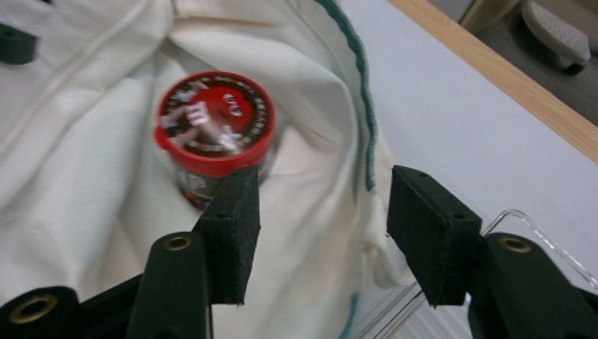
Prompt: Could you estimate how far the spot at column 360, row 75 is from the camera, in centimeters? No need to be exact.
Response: 17 centimeters.

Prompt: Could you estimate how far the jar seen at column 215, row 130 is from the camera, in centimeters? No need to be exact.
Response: 16 centimeters.

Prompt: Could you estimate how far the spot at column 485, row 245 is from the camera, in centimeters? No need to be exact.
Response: 7 centimeters.

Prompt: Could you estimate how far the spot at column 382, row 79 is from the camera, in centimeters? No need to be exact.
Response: 31 centimeters.

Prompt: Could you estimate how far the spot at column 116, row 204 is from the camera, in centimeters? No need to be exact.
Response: 16 centimeters.

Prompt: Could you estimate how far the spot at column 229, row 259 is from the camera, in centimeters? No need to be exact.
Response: 7 centimeters.

